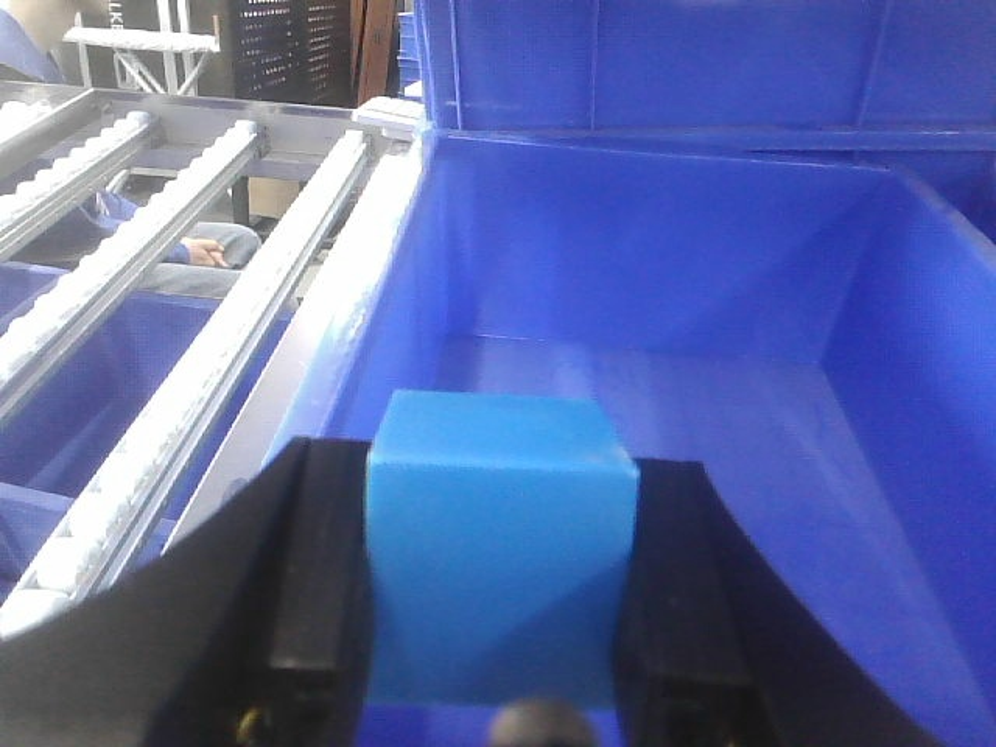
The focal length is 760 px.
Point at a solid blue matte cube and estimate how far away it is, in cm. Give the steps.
Location: (503, 497)
Edges: (369, 546), (629, 551)
Span in pixels = sqrt((629 - 369)^2 + (551 - 546)^2) = 260 px
Real span: about 3.2 cm
Distance from the camera = focal length * real span / span in pixels = 760 * 3.2 / 260 = 9.4 cm
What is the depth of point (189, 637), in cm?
6.8
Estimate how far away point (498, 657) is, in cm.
10.0
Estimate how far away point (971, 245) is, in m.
0.443
